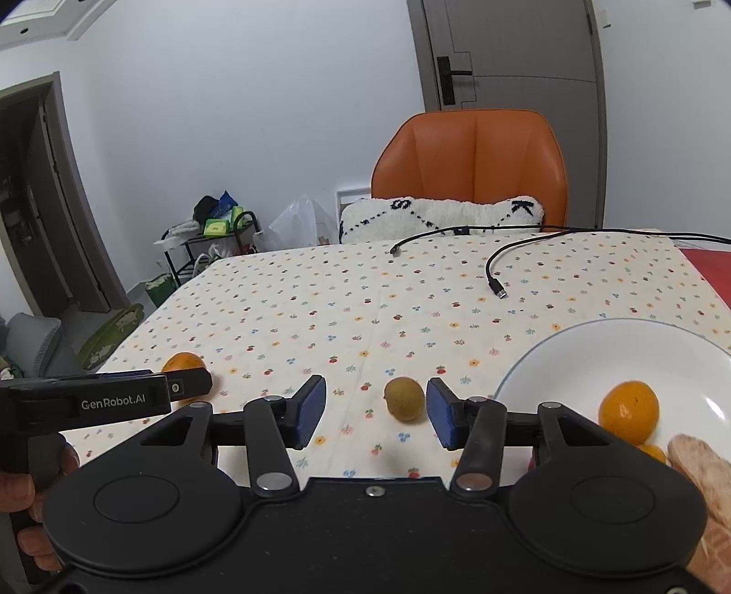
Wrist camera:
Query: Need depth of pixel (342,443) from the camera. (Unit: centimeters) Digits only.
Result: 20.3
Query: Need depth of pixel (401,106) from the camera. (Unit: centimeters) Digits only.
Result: 139.1
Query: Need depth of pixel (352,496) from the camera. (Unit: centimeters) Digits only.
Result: 5.4
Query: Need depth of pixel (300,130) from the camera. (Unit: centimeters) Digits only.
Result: 152.7
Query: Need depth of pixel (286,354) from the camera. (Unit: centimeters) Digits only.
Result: 29.0
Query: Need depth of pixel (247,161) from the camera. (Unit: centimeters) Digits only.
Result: 165.4
